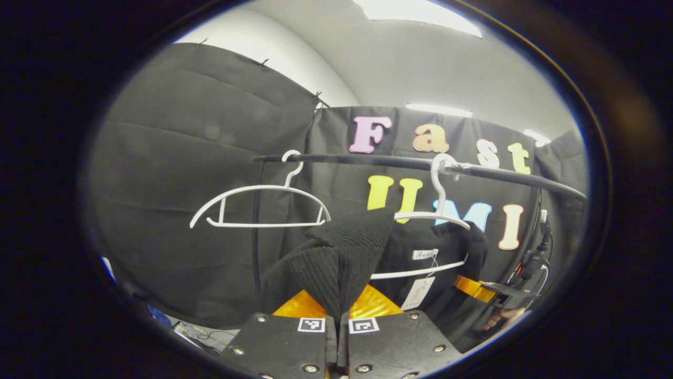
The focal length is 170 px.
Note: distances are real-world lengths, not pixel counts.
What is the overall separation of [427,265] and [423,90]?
9.149ft

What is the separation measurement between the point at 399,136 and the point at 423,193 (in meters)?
0.439

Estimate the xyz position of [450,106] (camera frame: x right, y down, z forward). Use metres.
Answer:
(1.882, -1.613, 1.933)

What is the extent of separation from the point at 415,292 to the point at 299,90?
1461mm

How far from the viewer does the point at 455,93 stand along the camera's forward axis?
159.2 cm

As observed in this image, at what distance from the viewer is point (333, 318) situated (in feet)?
0.221

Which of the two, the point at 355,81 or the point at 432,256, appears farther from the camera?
the point at 355,81

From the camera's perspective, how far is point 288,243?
1.054 m

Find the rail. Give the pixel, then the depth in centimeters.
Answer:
(368, 160), 25.7 centimeters

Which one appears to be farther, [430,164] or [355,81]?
[355,81]

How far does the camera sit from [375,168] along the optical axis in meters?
0.986

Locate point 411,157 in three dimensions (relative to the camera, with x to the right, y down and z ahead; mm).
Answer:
(455, -243, 915)

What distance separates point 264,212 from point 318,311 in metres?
0.978

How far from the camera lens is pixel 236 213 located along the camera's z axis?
794mm

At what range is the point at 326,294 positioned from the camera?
82 mm

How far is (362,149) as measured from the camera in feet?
3.435

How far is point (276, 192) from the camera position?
1024mm

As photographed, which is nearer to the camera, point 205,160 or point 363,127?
point 205,160
